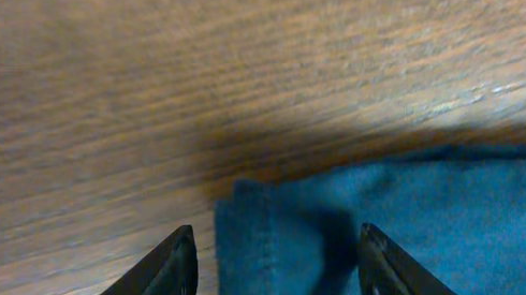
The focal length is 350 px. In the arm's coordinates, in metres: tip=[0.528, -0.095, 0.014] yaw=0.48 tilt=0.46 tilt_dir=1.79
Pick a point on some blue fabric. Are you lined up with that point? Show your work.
Blue fabric: at (501, 215)
Going straight down, the gripper lands at: (268, 219)
Offset right in the picture ≈ 0.085 m
Offset up in the picture ≈ -0.001 m
Picture right, in the arm's axes = (cos(yaw), sin(yaw)) = (cos(0.48), sin(0.48)) = (0.887, 0.462)
Picture up, in the arm's axes = (-sin(yaw), cos(yaw)) = (-0.462, 0.887)
Move = offset right × picture right + offset up × picture up = 0.085 × (0.887, 0.462) + (-0.001) × (-0.462, 0.887) = (0.076, 0.038) m
Goal = tip + move = (0.528, -0.095) + (0.076, 0.038) = (0.604, -0.057) m
Length of the move = √(0.076² + 0.038²) = 0.085 m
Lined up (within 0.02 m)? 0.085 ≥ 0.02, so no
